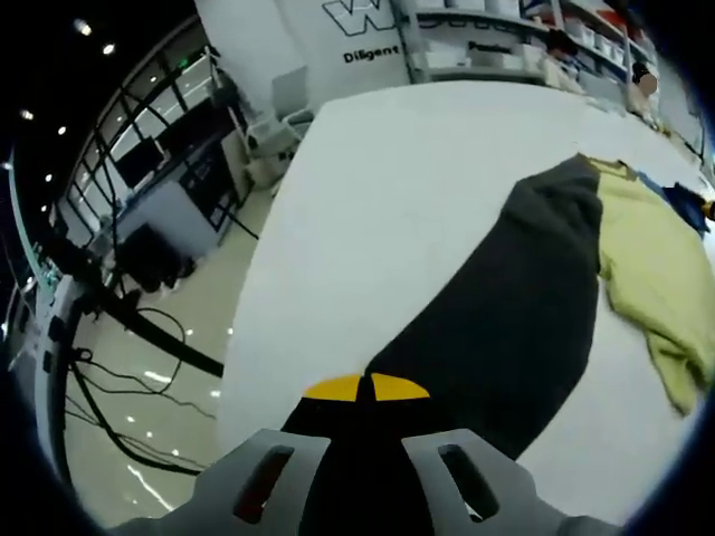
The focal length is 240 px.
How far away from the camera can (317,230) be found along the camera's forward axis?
0.218 meters

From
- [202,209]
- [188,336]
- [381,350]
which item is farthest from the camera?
[202,209]

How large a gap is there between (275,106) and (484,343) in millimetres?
2145

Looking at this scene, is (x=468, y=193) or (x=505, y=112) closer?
(x=468, y=193)

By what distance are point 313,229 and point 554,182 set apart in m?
0.250

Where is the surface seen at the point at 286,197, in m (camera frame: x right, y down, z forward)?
(-0.096, -0.089, 0.279)

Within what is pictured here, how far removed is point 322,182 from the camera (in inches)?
10.90

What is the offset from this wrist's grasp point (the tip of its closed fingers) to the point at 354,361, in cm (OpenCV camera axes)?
(-0.2, 0.5, 0.9)

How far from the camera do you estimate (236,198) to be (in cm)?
185.1

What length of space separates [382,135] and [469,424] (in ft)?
1.240

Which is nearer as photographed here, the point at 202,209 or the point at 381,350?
the point at 381,350

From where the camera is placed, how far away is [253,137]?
178.2 cm

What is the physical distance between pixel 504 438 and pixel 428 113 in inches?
19.27

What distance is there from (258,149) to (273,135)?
0.177 meters

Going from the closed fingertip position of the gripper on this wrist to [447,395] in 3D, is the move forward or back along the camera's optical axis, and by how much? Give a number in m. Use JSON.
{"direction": "back", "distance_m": 0.020}

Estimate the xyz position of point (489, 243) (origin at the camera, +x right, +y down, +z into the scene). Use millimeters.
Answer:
(95, -18, 159)

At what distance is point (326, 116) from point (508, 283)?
1.951 feet

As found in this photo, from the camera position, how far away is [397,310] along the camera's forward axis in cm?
14.8

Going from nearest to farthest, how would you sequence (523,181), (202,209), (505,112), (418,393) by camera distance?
(418,393) < (523,181) < (505,112) < (202,209)

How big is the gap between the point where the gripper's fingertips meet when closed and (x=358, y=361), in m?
0.010

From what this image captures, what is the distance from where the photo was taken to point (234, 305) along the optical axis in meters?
1.259

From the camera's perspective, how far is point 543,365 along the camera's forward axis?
0.309 feet

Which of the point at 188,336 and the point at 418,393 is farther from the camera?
the point at 188,336

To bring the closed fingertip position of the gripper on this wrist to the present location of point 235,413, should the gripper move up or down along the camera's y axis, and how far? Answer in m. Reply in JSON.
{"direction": "down", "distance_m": 0.050}

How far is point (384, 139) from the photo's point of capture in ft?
1.065

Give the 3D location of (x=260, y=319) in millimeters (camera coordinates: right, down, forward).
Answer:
(-79, 41, 169)

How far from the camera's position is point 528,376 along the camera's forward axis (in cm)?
9.4
